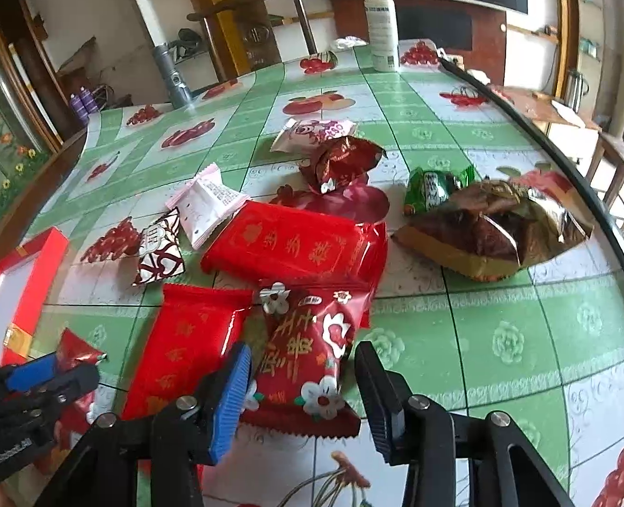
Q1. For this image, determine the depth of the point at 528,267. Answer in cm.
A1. 12.7 cm

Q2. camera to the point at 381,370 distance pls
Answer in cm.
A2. 8.6 cm

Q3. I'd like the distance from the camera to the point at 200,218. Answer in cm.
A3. 19.6 cm

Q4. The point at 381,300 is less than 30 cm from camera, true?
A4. Yes

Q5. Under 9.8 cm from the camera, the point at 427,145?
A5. No

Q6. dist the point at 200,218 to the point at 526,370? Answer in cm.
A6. 22.5 cm

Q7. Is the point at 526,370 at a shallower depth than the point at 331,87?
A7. Yes

